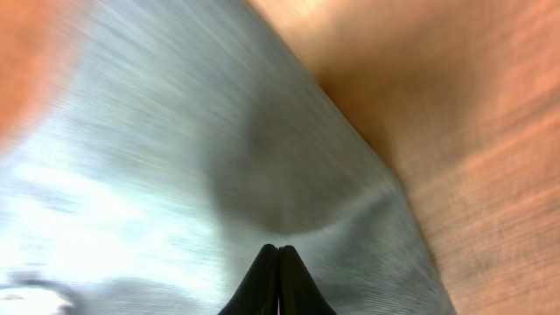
**How far away from the viewer does the surface at x=71, y=206 sit, in inches? A rough figure will do. Just the number.**
6

**Need depth of the surface at x=402, y=171 from the camera. Use inches. A rough figure will do. Just the number.**
4

**Report the depth value at the surface at x=389, y=288. Use inches. A rough figure will do. Just the number.**
5

**what depth is the surface at x=508, y=215 at
Use inches. A rough figure will do. Just the number.**
4

**Does the surface at x=95, y=17 or the surface at x=193, y=285 sit farther from the camera?**
surface at x=193, y=285

**Looking at this photo, what's the depth of the surface at x=43, y=110, in inches? A rough figure will do. Just the number.**
5

